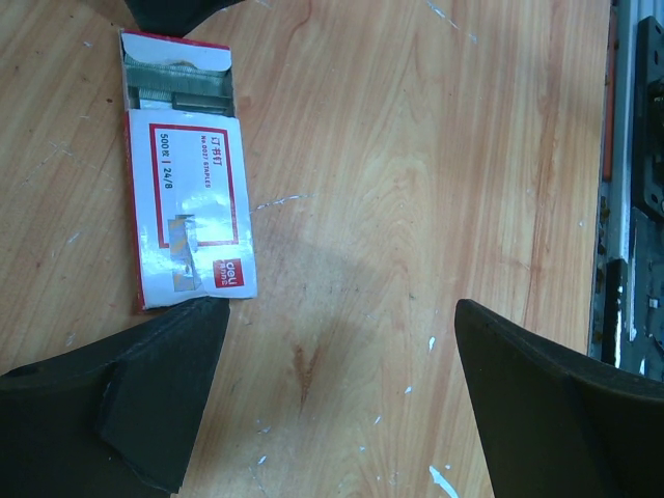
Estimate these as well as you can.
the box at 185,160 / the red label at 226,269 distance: 0.040 m
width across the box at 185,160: 0.039 m
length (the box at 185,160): 0.094 m
